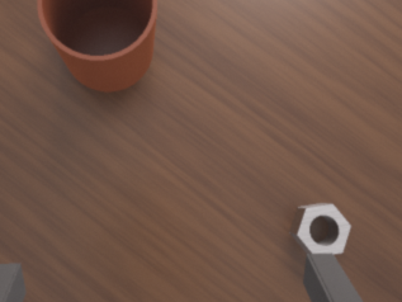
1. Which way is the mug from the fingertips, left or right, and how far? Answer in cm. Answer in JSON. Use signs: + is right.
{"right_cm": -4.8}
2. How far forward along the gripper's axis does the mug sit relative to the gripper's fingertips? Answer in cm. Answer in JSON.
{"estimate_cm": 30.1}
3. In the gripper's camera frame: up or down to point at the mug? Answer in JSON.
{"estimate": "up"}
4. how much distance between gripper fingers and the nut
Answer in cm. Answer in JSON.
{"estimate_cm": 28.8}
